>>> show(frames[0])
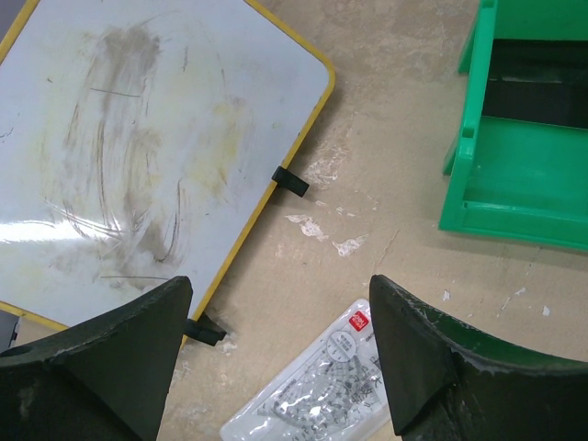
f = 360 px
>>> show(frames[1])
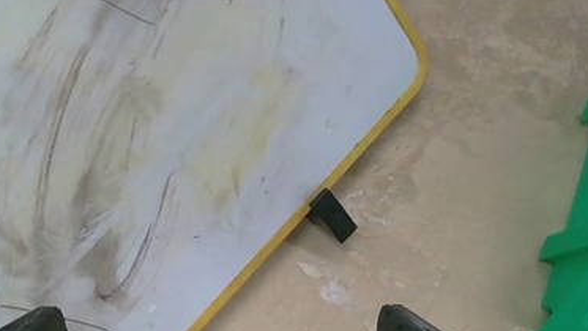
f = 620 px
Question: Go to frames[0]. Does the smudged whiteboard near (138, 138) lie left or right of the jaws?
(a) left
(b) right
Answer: (a) left

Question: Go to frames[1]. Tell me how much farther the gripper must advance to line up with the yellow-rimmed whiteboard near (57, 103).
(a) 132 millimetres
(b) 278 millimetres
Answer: (a) 132 millimetres

